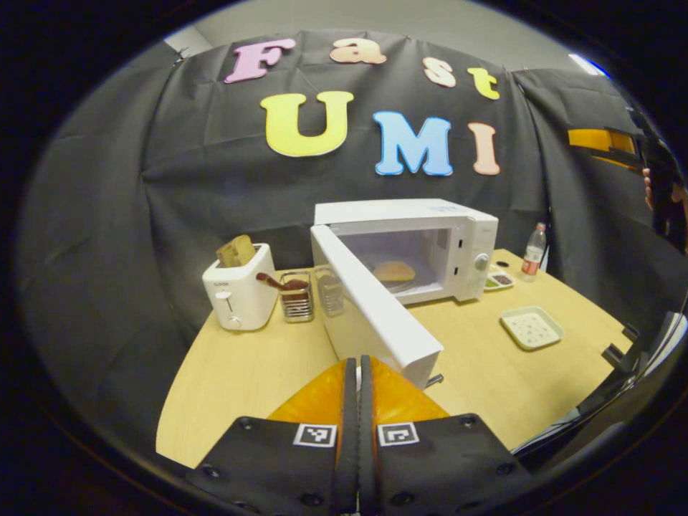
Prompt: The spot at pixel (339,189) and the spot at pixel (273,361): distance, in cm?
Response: 66.6

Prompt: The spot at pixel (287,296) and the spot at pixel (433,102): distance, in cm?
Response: 101.3

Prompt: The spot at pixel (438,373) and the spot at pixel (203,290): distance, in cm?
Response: 88.0

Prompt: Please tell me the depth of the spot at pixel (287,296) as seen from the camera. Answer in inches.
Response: 20.9

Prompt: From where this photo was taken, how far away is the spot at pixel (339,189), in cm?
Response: 80.2

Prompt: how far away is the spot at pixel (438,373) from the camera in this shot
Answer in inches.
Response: 14.3

